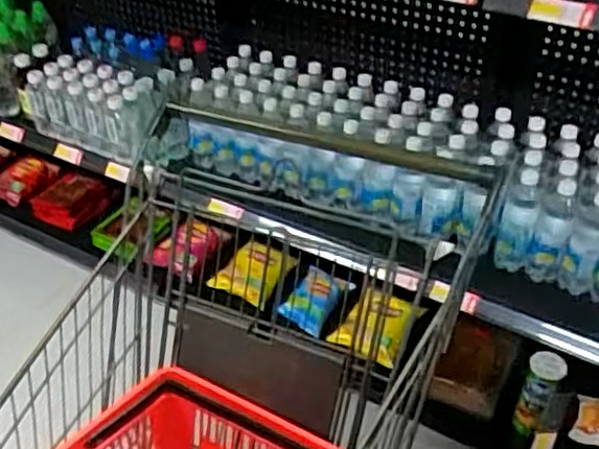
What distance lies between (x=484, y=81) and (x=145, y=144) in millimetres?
759

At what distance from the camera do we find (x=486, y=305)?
1.38m

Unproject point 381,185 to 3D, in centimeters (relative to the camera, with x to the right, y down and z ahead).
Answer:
(16.3, -7.8, 142.9)

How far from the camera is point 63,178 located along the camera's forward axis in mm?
1936

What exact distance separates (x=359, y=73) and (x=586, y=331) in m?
0.73

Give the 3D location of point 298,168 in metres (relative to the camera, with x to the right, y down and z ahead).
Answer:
(-0.003, -0.118, 1.500)

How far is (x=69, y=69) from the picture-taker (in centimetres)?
161.7

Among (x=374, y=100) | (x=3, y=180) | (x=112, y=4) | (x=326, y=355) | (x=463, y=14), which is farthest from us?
(x=3, y=180)

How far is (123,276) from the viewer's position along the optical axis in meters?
1.04

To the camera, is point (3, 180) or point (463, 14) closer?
point (463, 14)

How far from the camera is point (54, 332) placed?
0.87m

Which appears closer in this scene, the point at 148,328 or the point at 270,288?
the point at 148,328

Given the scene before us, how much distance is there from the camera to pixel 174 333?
1040 millimetres

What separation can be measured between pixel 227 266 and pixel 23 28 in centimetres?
76.5

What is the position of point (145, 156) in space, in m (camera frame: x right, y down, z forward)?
(-0.357, -0.159, 1.628)

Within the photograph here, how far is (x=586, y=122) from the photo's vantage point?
1401mm

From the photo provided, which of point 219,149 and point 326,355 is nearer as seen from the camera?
point 326,355

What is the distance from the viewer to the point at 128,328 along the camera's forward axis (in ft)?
3.44

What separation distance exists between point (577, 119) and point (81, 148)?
1.10 m

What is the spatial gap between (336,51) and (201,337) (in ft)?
2.66

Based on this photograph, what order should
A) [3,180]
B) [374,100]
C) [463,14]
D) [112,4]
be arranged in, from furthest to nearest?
[3,180] > [112,4] > [374,100] > [463,14]

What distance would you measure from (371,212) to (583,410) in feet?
1.73

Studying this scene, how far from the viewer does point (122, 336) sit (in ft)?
3.40
